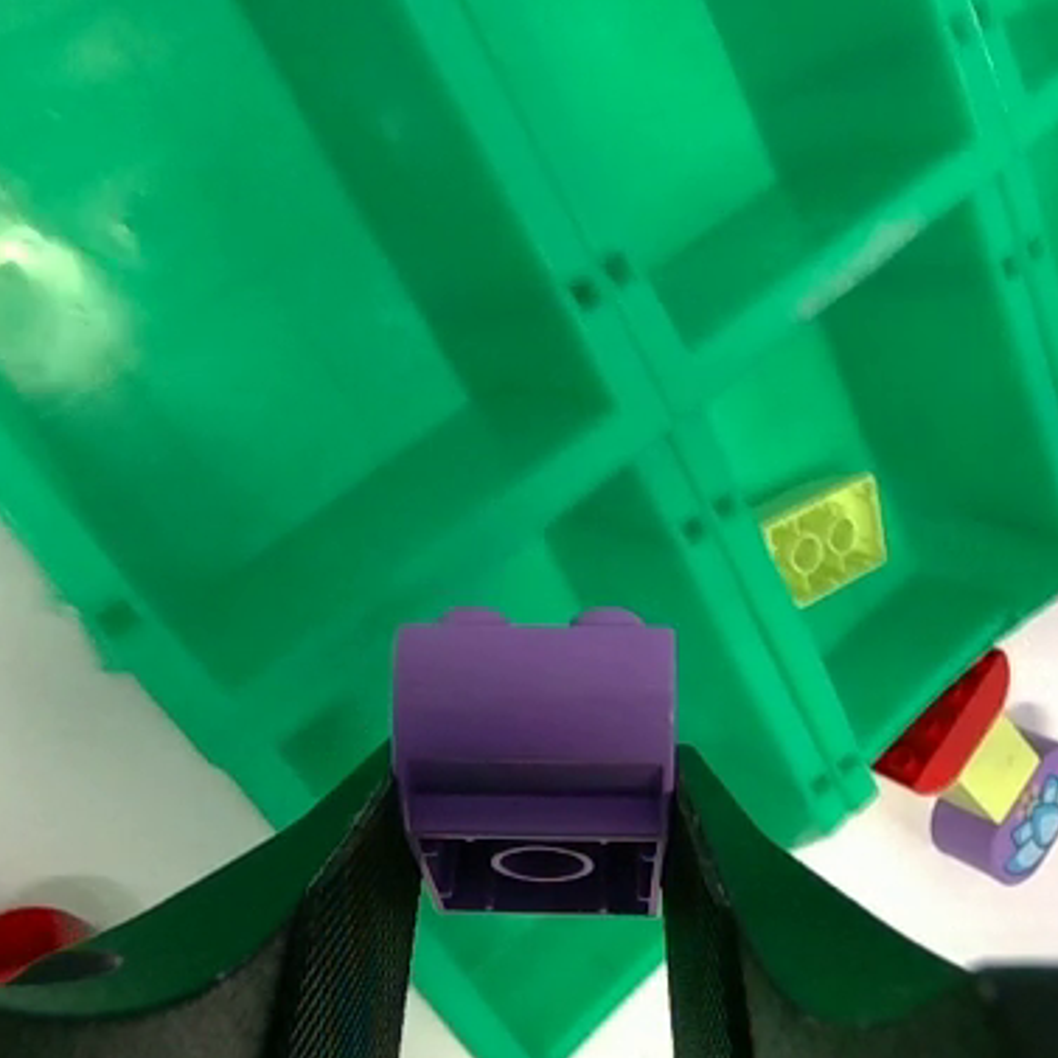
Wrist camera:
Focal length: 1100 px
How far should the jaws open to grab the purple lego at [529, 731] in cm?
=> 3.1
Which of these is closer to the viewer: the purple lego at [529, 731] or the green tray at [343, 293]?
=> purple lego
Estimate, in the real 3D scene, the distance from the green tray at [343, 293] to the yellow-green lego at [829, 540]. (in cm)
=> 17.1
